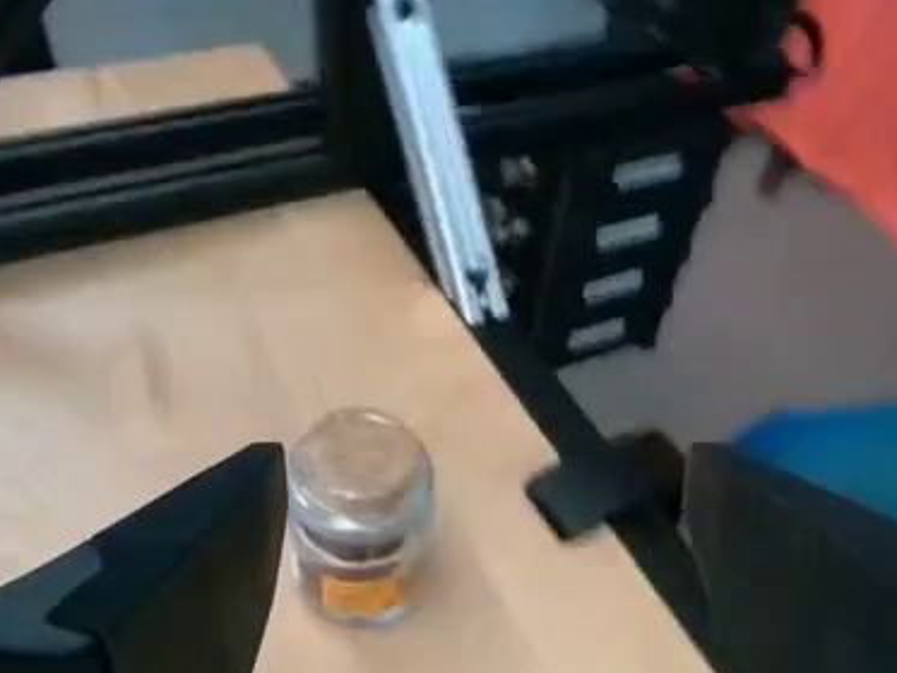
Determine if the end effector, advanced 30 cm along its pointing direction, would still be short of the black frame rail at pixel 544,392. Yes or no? no
